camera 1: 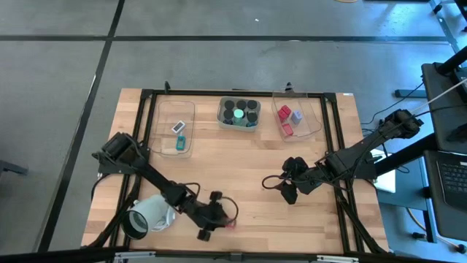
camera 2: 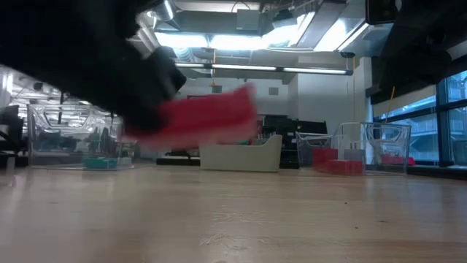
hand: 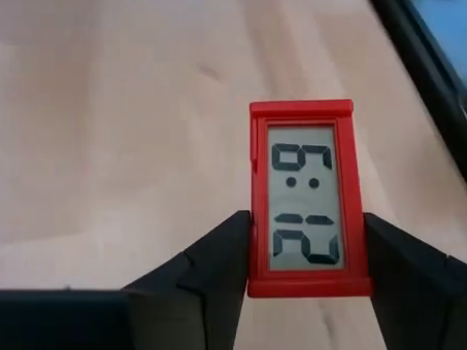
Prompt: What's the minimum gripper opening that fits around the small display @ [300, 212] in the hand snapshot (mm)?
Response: 34 millimetres

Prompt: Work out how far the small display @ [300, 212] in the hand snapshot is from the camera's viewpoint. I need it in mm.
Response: 105 millimetres

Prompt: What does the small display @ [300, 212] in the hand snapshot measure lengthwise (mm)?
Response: 64 millimetres

